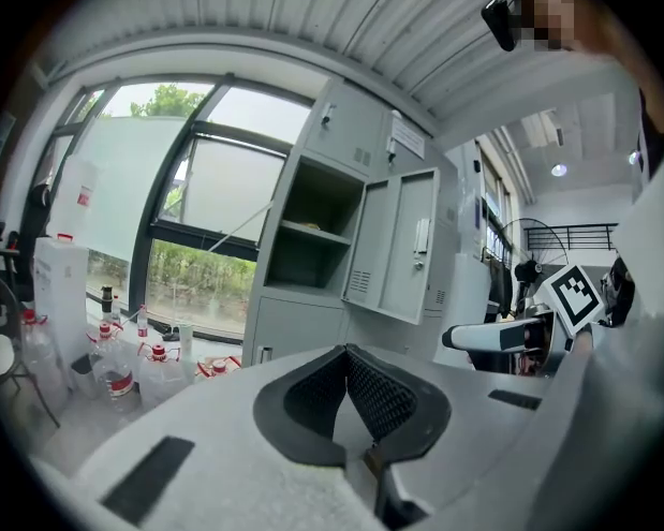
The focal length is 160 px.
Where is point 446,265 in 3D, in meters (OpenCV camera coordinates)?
(0.586, 0.000, 0.721)

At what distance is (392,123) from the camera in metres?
0.58

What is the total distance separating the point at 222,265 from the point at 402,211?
46.28 inches

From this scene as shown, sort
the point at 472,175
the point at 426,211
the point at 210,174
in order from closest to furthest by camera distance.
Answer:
the point at 426,211
the point at 210,174
the point at 472,175

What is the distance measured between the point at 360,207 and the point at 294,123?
4.169 ft

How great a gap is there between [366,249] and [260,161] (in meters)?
1.18

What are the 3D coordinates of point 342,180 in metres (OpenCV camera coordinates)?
(0.038, -0.310, 0.550)

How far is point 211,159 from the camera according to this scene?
959 millimetres

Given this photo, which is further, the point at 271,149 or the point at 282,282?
the point at 271,149

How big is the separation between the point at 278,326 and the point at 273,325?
0.02 meters

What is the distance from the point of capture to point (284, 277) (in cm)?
84.1

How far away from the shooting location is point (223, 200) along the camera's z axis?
101.9 centimetres

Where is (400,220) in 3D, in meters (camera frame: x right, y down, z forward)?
(0.194, -0.129, 0.428)

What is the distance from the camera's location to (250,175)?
1073 mm

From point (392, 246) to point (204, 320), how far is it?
52.95 inches

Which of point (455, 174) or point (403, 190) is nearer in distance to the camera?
point (403, 190)

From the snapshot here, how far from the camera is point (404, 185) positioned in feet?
1.43

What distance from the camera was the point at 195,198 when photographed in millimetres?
945

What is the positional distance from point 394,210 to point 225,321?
129.8 centimetres

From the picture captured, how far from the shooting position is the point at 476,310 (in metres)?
0.79

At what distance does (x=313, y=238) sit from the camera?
0.64 meters

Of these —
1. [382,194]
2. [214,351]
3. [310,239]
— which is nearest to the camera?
[382,194]

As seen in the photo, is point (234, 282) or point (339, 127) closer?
point (339, 127)
